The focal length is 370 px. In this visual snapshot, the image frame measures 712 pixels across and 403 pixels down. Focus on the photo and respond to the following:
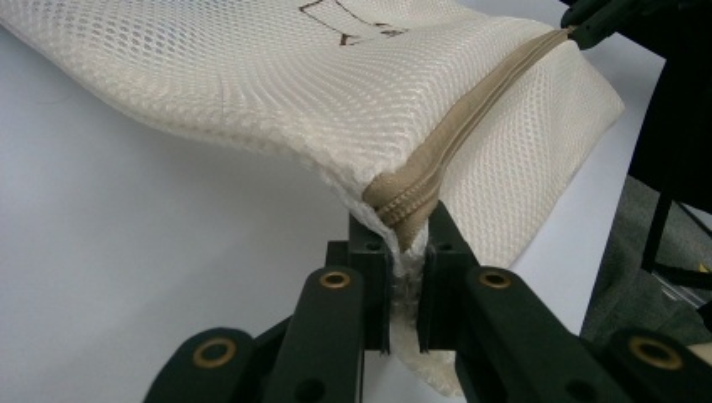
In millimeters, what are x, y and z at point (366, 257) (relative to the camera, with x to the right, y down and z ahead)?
(2, 12, 78)

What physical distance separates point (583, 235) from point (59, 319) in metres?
0.219

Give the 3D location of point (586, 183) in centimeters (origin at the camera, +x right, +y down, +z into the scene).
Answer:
(13.5, -1.0, 21.2)

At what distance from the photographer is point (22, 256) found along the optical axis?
113 mm

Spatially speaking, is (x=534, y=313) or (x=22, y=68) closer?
(x=534, y=313)

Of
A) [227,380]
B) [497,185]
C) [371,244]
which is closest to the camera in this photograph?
[227,380]

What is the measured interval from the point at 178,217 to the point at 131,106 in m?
0.042

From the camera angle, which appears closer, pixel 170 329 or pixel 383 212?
pixel 383 212

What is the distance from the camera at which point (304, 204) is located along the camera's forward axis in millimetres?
148

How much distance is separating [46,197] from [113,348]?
0.202ft

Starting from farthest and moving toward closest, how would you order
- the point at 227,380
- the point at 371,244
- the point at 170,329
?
the point at 170,329 → the point at 371,244 → the point at 227,380

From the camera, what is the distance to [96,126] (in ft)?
0.487

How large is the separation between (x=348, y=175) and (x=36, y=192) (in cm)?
11.7

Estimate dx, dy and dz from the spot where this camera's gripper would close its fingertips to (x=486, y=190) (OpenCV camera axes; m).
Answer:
(0.042, -0.012, 0.030)

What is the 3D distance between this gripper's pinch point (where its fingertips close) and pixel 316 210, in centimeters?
4.4

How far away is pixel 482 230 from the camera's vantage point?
0.440ft

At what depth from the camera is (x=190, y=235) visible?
0.131 m

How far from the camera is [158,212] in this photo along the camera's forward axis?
13.3cm

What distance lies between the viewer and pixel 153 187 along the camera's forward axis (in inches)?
5.44

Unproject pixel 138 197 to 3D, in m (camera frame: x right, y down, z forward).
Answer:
(-0.081, -0.002, 0.135)

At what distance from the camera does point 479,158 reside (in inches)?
5.89

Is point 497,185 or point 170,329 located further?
point 497,185

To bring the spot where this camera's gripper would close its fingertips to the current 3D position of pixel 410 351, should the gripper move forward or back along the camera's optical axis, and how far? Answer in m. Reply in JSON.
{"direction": "back", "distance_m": 0.022}

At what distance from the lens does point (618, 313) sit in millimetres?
253

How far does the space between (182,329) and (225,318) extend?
0.013 metres

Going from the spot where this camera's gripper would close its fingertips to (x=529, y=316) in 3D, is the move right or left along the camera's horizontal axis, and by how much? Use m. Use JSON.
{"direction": "right", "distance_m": 0.019}
